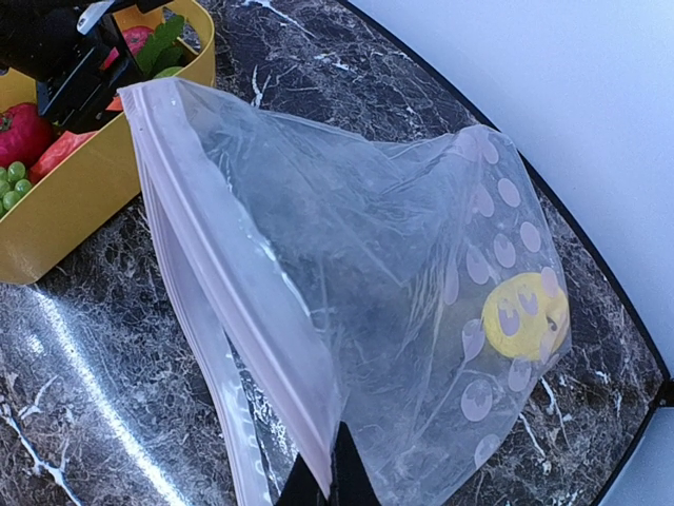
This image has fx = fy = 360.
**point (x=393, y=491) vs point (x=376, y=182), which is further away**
Looks like point (x=376, y=182).

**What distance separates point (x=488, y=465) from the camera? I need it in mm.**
Its depth is about 277 millimeters.

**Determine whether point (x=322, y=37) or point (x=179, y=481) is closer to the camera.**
Closer: point (x=179, y=481)

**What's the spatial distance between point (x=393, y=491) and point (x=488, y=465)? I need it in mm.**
It comes to 96 millimeters.

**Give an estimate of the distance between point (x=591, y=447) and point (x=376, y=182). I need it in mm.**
381 millimeters or so.

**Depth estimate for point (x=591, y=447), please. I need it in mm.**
Approximately 288 millimeters.

